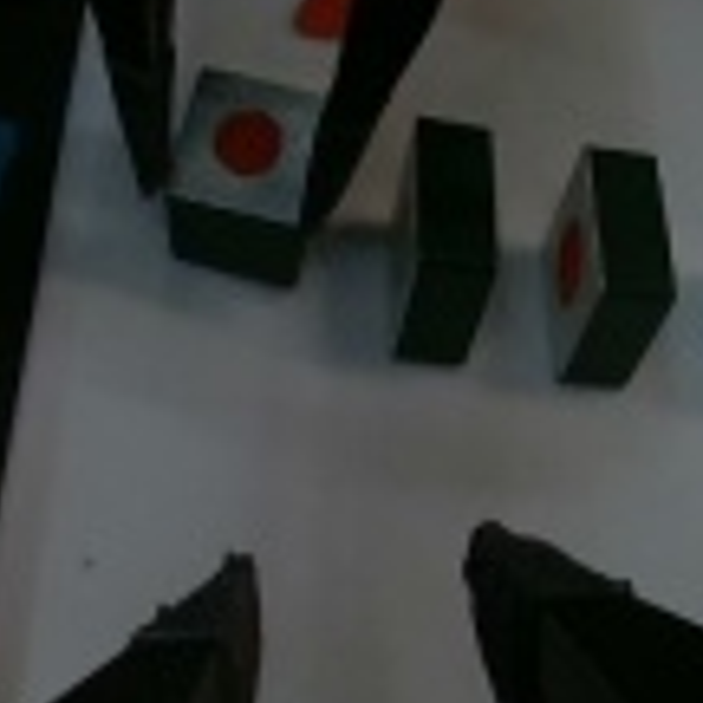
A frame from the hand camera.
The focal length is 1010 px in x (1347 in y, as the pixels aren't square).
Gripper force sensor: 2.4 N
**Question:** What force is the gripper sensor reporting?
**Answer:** The gripper force sensor reads 2.4 N.

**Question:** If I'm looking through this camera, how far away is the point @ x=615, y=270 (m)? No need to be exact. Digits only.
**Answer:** 0.25

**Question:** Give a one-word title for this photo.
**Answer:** Blocks

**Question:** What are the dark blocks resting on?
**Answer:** A white surface

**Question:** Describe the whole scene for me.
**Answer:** Three dark green and pale blocks sit in a row across a white surface, and red dots show on some of their pale faces. The left block is between two dark, pointed fingers coming from the top, and two more dark gripper tips reach in from the bottom edge. The picture is dim and blurry.

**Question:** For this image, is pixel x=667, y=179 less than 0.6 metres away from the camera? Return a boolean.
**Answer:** True

